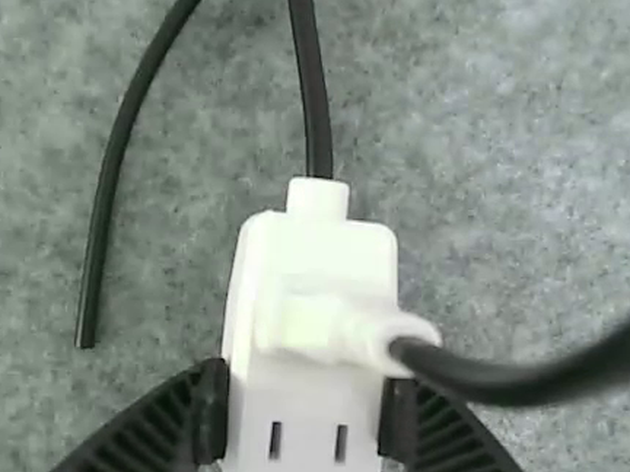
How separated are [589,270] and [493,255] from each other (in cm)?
2.4

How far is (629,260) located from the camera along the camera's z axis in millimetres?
152

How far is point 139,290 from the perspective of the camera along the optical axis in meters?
0.127

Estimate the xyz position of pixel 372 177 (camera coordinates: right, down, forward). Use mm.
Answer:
(12, -12, 137)

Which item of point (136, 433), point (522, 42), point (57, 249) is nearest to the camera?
point (136, 433)

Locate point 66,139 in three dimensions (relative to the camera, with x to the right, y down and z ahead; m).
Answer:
(-0.048, -0.019, 0.126)

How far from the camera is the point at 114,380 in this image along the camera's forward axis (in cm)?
12.5

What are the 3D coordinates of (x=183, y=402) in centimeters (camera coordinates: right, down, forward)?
(-2.2, 2.8, 11.0)

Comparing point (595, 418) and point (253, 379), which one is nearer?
point (253, 379)

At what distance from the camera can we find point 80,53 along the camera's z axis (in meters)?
0.128

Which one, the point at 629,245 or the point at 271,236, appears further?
the point at 629,245

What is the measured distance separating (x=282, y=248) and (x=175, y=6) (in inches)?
2.18

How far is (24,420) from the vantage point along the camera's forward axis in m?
0.121

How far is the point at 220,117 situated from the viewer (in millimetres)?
133

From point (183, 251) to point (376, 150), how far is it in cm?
4.5

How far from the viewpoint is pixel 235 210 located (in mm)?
131

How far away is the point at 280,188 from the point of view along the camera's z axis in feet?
0.438

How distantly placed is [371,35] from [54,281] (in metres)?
0.081

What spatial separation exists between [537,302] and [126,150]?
92 mm

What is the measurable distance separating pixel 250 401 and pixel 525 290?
67 mm

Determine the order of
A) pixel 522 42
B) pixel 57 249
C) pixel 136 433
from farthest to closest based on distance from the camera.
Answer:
pixel 522 42 → pixel 57 249 → pixel 136 433

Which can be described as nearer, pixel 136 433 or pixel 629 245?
pixel 136 433

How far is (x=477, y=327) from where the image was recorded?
14.2 cm
